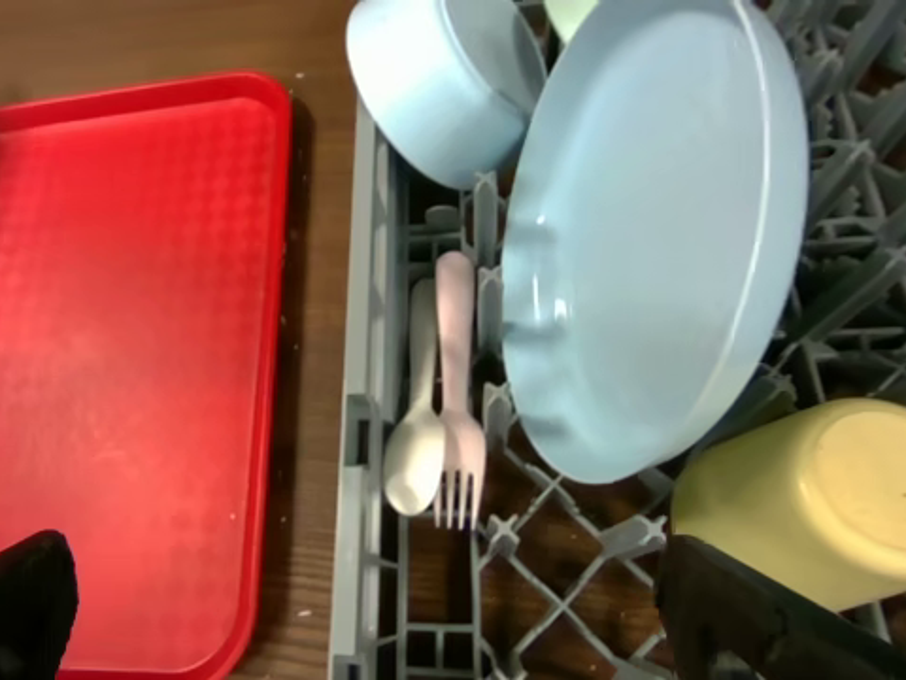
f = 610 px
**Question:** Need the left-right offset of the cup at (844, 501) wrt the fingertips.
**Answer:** Estimate: 5.7 in right.

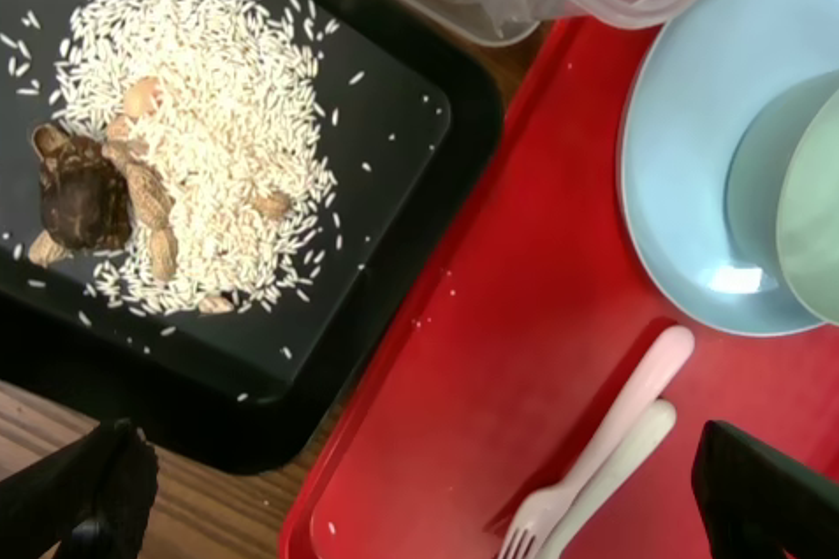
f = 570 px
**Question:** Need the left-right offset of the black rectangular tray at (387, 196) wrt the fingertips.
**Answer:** Estimate: 0.6 in left.

